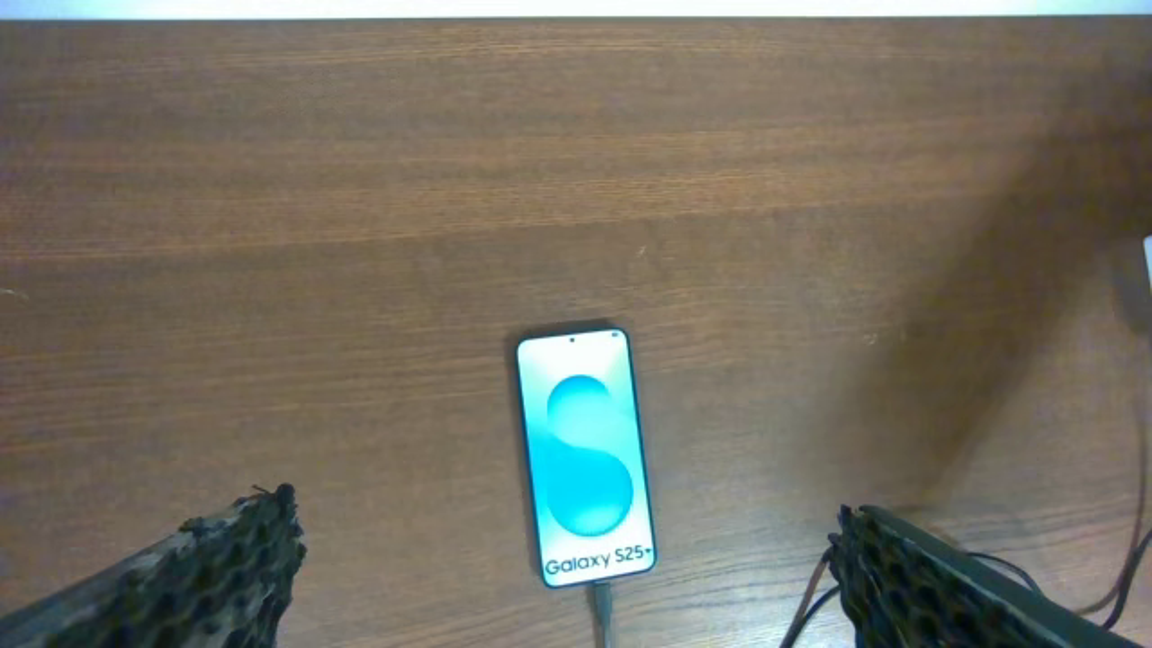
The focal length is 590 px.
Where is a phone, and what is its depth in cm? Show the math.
Location: (573, 366)
Edges: (571, 334), (601, 579)
Apparent size = √((601 - 571)² + (579 - 334)²) = 247 px
Actual size ≈ 15.7 cm
Distance from the camera = focal length × actual size / apparent size = 590 × 15.7 / 247 = 37.5 cm
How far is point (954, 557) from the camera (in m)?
0.074
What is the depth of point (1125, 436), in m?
0.464
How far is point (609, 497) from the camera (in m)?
0.374
